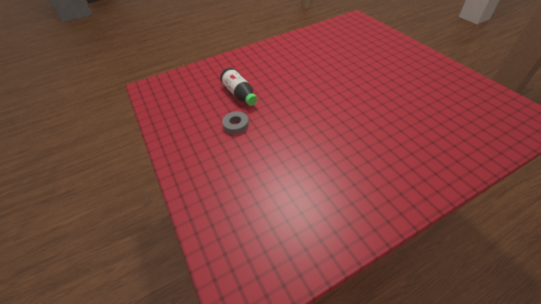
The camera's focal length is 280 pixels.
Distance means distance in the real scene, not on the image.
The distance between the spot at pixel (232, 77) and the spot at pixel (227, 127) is 18 centimetres.
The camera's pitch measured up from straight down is 41 degrees.
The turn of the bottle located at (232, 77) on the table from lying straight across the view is 57 degrees.
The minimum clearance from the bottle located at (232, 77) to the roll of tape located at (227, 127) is 3 centimetres.
